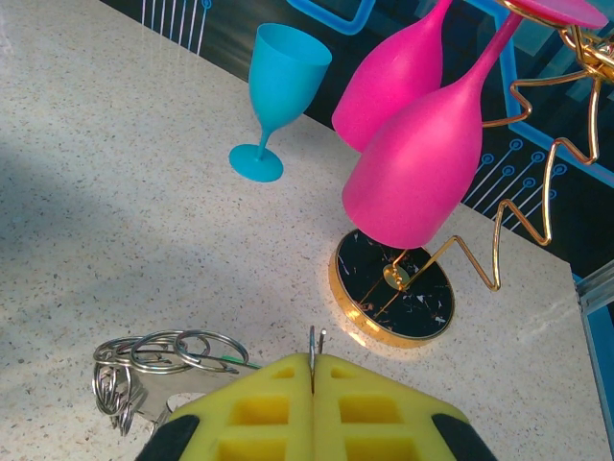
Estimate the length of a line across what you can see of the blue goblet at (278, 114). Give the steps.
Physical size: about 18.2 cm
Edges: (264, 180), (297, 29)
Size in the image = sqrt((297 - 264)^2 + (180 - 29)^2) = 155 px
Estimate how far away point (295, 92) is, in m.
0.40
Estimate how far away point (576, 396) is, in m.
0.44
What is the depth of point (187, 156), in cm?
47.2
